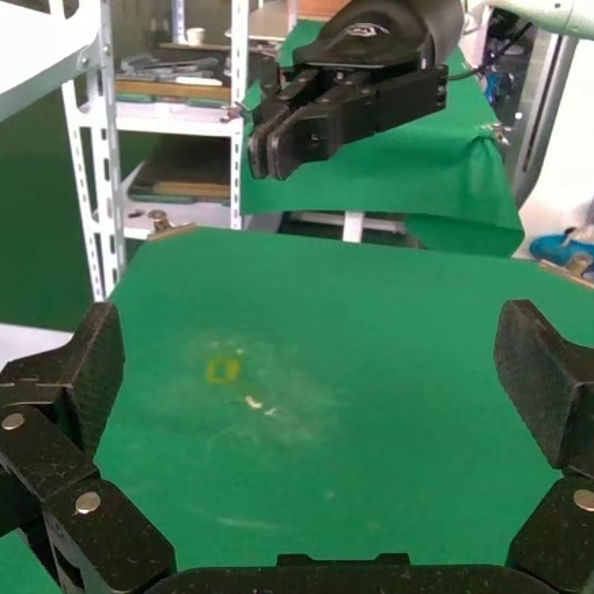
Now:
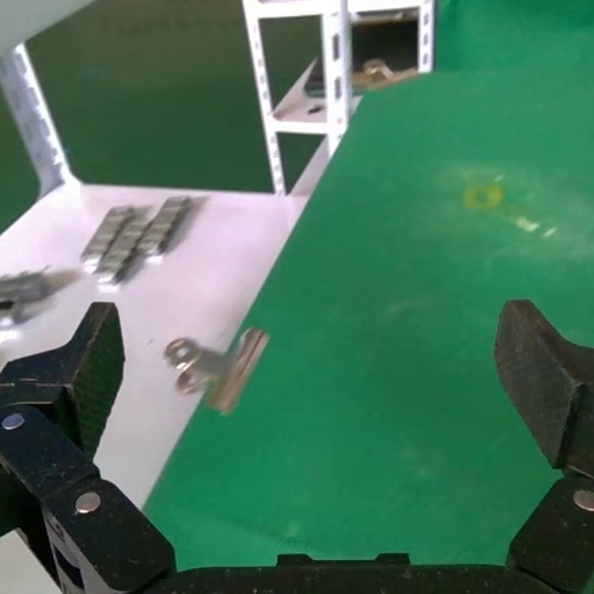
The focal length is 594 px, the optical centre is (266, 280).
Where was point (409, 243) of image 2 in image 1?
[145, 420]
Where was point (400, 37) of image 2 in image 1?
[215, 150]
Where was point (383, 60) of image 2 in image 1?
[204, 173]
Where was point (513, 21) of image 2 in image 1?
[306, 164]
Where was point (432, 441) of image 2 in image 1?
out of view
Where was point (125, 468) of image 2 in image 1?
out of view
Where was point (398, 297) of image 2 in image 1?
[121, 482]
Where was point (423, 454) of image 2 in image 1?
out of view
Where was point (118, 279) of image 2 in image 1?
out of view
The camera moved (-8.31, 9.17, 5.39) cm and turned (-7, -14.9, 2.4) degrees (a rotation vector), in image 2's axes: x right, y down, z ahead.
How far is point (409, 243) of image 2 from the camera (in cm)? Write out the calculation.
Match in image 1: (145, 420)
Lens distortion: small
With the camera's turn undone = (145, 420) rotated by (7, 14.9, -2.4) degrees = (306, 345)
Disparity in x = 306 - 409 = -103 px
Pixels from centre = 306 - 266 = 40 px
Depth = (focal length * move right - pixels from centre * move ahead) / disparity = (594 * (-8.31) - 40 * 5.39) / (-103) = (-4936.14 - 215.6) / (-103) = -5151.74 / (-103) = 50.0 cm
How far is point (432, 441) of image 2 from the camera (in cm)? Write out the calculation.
Match in image 1: out of view, so can't triangulate
Estimated depth: about 34.7 cm
